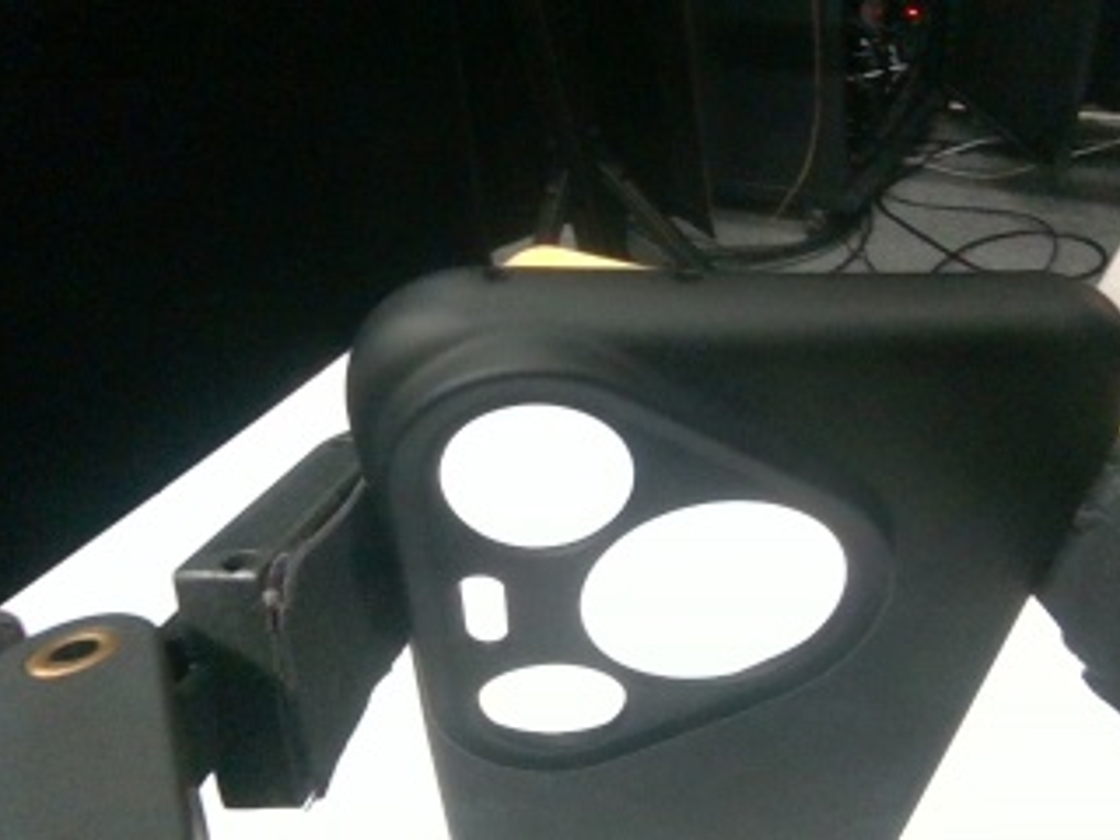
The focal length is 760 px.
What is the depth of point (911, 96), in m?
1.728
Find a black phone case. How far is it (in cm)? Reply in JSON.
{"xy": [729, 579], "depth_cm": 8.0}
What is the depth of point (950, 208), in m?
1.672
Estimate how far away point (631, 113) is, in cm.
146.2
